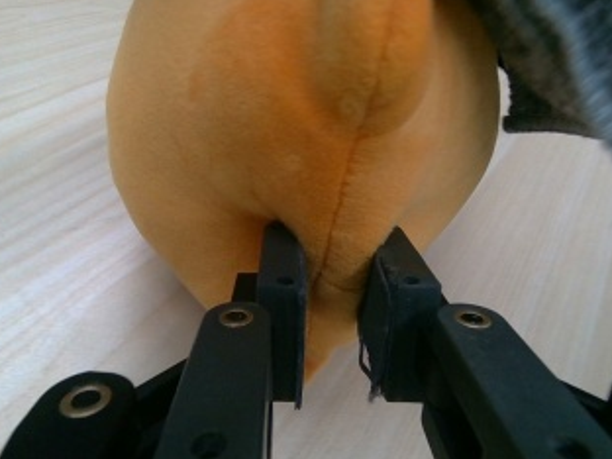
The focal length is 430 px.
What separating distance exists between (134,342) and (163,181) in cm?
7.0

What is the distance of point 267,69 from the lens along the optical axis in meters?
0.072

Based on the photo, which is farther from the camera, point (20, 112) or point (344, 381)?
point (20, 112)

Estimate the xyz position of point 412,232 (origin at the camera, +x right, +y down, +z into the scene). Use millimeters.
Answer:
(27, 1, 110)

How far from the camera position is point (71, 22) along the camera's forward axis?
0.234 m

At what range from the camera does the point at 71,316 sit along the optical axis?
13.8cm

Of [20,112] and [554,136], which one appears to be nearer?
[20,112]

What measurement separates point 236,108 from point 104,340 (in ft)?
0.325

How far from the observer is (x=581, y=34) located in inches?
2.88

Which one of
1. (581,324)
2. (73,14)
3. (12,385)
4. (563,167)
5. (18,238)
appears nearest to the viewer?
(12,385)

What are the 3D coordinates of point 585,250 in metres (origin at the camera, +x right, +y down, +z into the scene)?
(0.158, 0.012, 0.245)

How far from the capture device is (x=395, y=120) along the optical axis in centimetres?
7.3

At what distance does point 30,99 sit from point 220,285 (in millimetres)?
149

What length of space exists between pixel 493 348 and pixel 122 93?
0.087 metres

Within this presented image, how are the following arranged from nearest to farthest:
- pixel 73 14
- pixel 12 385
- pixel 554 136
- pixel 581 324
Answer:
pixel 12 385, pixel 581 324, pixel 73 14, pixel 554 136

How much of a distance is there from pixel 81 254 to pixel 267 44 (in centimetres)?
11.8

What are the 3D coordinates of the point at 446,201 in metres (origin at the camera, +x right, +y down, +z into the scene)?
(0.035, -0.007, 0.108)

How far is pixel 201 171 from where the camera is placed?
8.8 cm

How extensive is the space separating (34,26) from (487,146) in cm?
24.0

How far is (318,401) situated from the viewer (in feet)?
0.482

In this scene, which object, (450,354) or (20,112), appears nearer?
(450,354)

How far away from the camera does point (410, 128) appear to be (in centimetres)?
7.7

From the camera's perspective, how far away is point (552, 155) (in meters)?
0.302
